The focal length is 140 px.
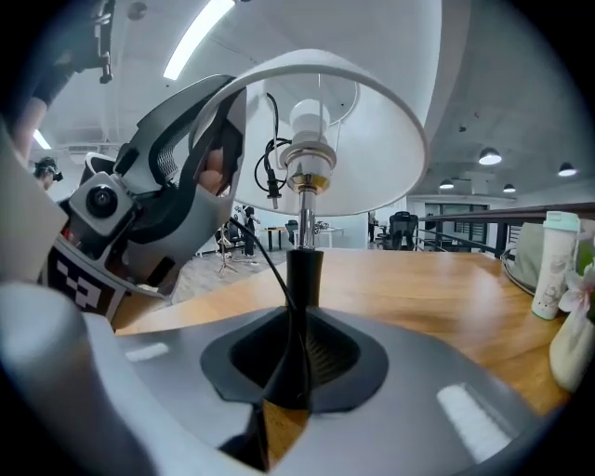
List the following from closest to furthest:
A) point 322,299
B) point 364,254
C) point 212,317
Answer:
1. point 212,317
2. point 322,299
3. point 364,254

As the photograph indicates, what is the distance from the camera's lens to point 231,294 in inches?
12.29

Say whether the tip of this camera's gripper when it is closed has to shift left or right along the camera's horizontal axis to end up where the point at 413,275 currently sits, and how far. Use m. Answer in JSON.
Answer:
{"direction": "right", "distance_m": 0.353}

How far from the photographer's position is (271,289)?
340 millimetres

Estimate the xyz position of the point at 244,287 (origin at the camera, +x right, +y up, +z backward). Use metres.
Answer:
(-0.141, -0.133, -0.348)

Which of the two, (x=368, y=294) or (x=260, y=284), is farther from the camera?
(x=260, y=284)

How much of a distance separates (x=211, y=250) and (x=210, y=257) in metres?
0.54

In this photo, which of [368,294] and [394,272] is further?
[394,272]

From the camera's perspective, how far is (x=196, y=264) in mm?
2975

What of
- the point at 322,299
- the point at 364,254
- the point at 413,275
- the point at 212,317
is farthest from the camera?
the point at 364,254

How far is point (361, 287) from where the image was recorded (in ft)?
1.05

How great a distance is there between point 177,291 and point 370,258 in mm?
2475

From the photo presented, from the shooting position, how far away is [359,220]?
3.63 meters

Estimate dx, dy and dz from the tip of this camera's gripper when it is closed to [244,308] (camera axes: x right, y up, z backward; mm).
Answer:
(-102, -90, -150)

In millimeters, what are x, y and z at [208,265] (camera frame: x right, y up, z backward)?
(-2097, -657, -2946)

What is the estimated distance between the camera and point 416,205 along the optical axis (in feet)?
15.98

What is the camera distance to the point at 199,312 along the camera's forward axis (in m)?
0.23

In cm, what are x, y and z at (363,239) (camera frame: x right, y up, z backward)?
(179.5, -5.4, -364.1)

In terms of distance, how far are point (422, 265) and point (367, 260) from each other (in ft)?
0.71

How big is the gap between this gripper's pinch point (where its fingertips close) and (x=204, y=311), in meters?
0.24

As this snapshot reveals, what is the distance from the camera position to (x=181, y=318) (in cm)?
19.7

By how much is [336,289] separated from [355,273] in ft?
0.42

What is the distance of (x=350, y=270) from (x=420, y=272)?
0.753ft

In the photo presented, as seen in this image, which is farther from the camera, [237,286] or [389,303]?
[237,286]

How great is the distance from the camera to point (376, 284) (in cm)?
33.1

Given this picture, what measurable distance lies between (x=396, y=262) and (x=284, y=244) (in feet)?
13.69
